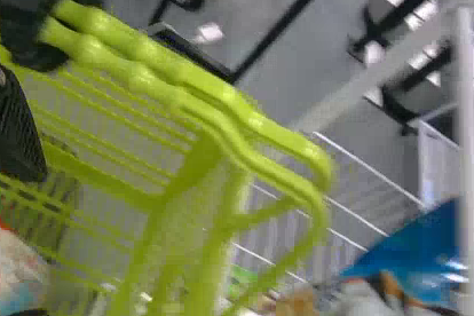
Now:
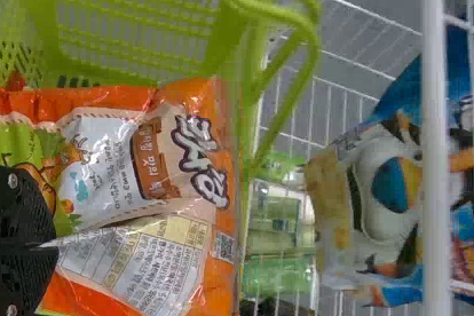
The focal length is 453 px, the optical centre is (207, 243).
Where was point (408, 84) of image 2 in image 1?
[401, 245]
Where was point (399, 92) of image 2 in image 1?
[390, 251]
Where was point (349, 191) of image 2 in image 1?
out of view
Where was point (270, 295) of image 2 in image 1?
out of view
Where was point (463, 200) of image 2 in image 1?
out of view
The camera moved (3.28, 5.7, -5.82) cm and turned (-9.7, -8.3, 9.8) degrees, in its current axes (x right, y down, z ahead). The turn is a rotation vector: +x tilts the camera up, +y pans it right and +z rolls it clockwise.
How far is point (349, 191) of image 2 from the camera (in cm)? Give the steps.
Match in image 1: out of view, so can't triangulate
Depth ≈ 46.9 cm
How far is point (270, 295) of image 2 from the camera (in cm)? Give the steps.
Match in image 1: out of view, so can't triangulate
Depth ≈ 74.5 cm
